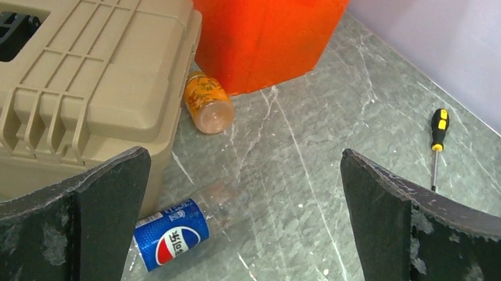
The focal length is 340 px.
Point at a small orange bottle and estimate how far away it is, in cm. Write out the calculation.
Position in the image: (207, 101)
Edge pixels: (188, 111), (224, 92)
Apparent span = √((224 - 188)² + (111 - 92)²) = 41 px
Physical span ≈ 6.2 cm
Depth = focal length · physical span / apparent span = 340 · 6.2 / 41 = 51.4 cm
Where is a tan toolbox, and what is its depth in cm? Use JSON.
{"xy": [38, 114], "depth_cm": 26.1}
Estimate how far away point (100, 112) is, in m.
0.268
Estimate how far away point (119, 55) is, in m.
0.309
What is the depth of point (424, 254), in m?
0.075
